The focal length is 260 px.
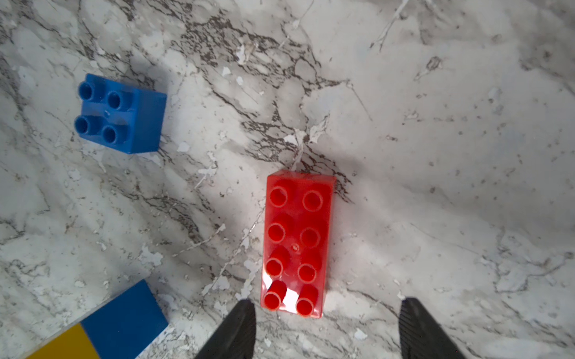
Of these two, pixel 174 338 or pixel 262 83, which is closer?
pixel 262 83

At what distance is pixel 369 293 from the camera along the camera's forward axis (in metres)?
0.14

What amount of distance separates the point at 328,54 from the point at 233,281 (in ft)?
0.43

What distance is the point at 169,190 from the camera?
165 millimetres

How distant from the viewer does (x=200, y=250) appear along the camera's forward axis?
16.6cm

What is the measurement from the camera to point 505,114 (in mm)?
110

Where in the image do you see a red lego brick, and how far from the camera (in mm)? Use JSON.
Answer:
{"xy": [295, 241], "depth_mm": 127}

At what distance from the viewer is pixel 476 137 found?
115 millimetres

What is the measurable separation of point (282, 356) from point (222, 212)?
8.7cm

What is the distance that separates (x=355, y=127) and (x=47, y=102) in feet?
0.61

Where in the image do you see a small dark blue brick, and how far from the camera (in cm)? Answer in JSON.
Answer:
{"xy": [119, 113], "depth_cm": 14.4}

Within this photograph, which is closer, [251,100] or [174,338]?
[251,100]

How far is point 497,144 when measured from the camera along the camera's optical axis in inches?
4.46

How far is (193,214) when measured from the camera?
0.536 ft

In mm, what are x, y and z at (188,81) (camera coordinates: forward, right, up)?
(151, -54, 51)

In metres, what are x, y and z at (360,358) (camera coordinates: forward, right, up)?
(0.149, 0.042, -0.093)

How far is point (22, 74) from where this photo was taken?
0.591 ft

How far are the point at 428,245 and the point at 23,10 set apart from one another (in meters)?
0.26
